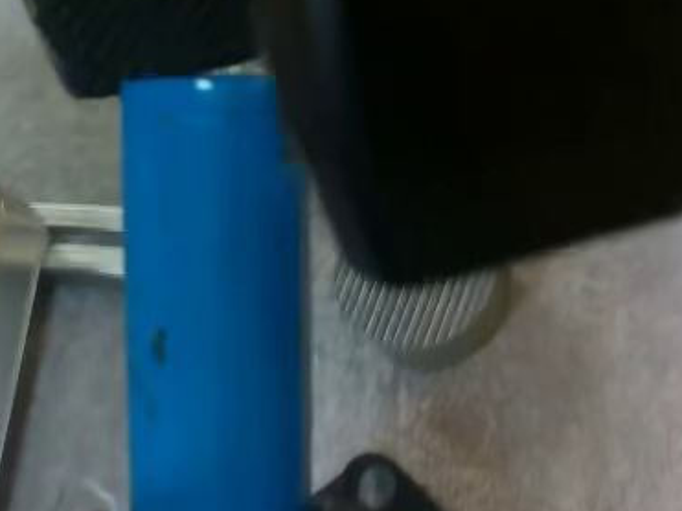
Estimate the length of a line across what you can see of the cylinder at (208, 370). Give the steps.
Physical span: about 1.4 cm
Edges: (130, 372), (308, 368)
Span in the image = sqrt((308 - 130)^2 + (372 - 368)^2) = 178 px
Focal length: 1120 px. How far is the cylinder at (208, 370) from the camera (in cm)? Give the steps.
Distance from the camera = focal length * physical span / span in the image = 1120 * 1.4 / 178 = 8.8 cm
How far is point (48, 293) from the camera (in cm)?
40.8
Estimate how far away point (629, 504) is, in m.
0.31
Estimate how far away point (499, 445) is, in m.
0.33
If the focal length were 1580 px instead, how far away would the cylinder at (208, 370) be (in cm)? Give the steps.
Distance from the camera = focal length * physical span / span in the image = 1580 * 1.4 / 178 = 12.4 cm
